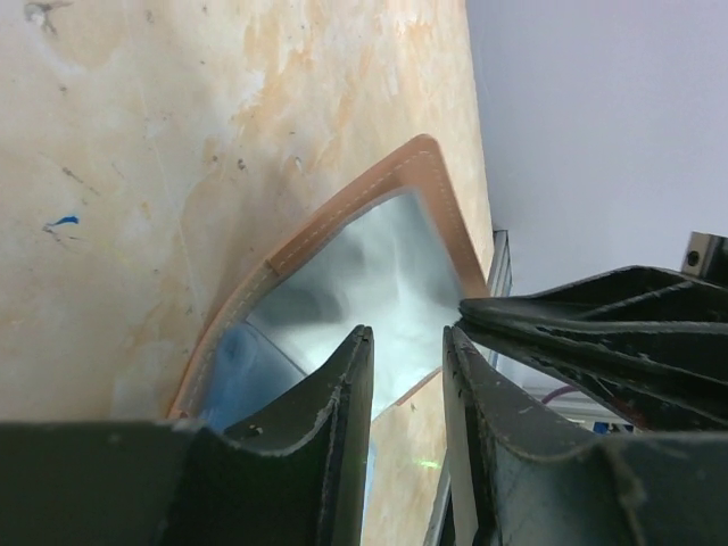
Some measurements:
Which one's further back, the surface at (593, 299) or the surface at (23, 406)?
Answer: surface at (593, 299)
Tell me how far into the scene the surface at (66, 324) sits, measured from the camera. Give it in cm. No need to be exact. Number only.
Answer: 9
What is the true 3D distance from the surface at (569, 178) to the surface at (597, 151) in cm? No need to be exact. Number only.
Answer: 4
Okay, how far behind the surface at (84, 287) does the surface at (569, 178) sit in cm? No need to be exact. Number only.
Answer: 43
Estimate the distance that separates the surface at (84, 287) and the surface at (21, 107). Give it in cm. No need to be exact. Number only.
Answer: 3
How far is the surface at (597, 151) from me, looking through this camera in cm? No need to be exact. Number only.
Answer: 50
